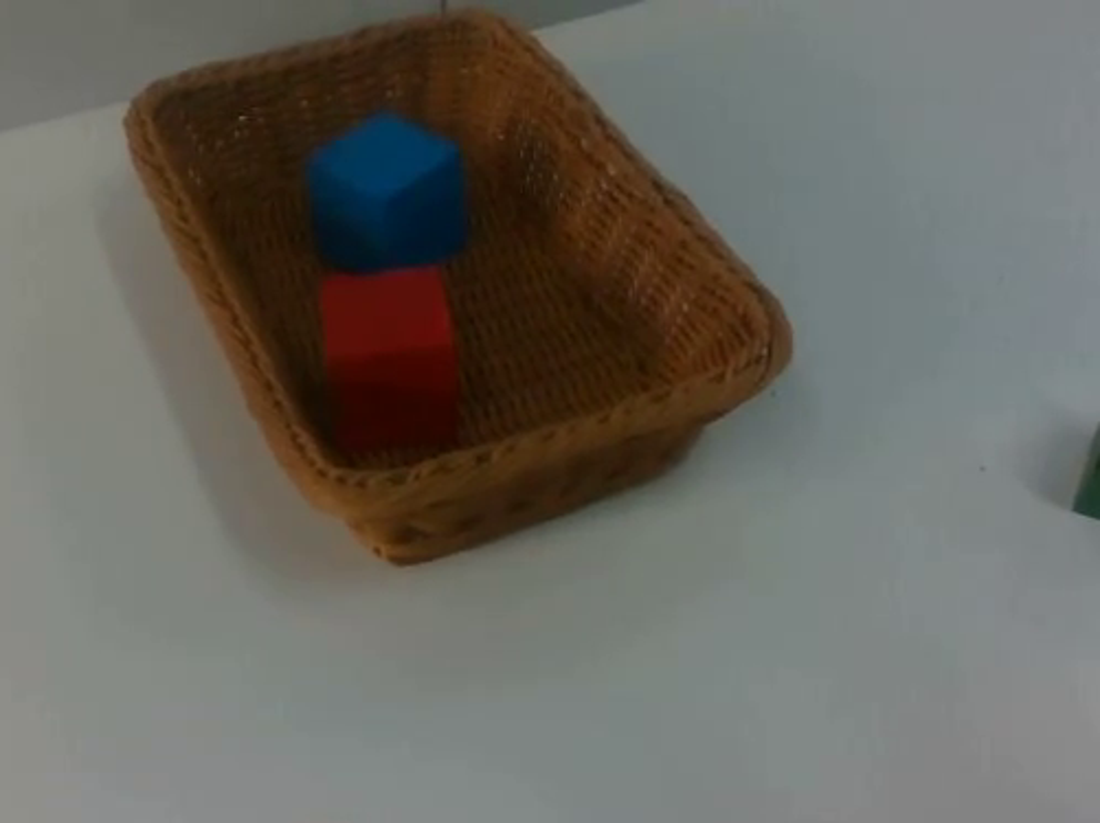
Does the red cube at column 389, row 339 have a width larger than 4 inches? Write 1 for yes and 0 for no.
0

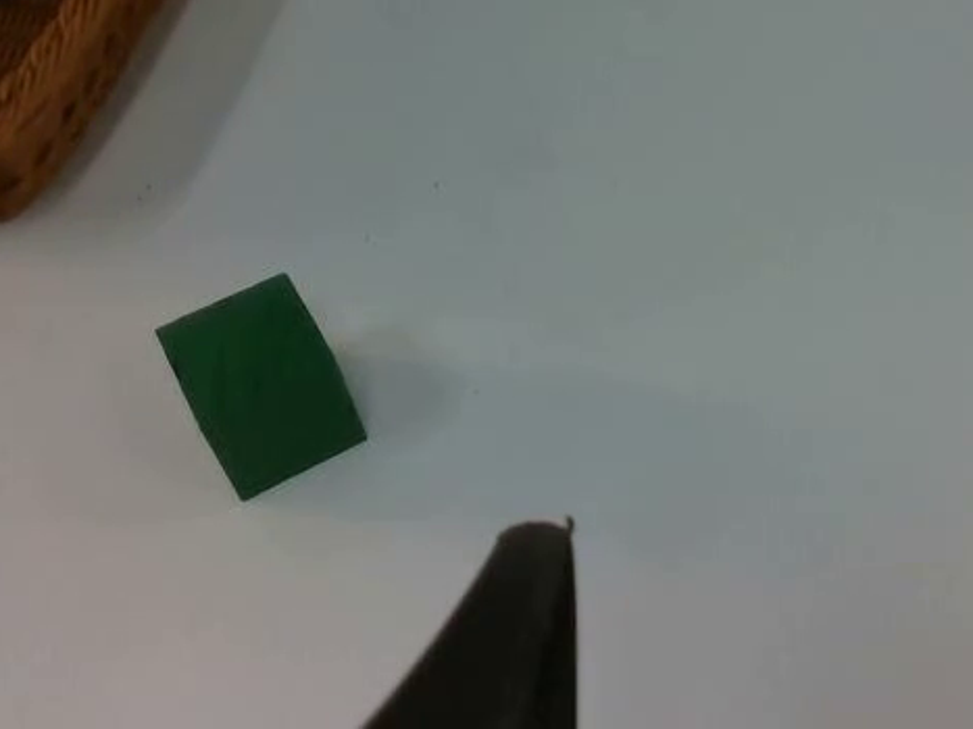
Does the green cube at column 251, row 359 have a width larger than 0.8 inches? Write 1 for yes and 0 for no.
1

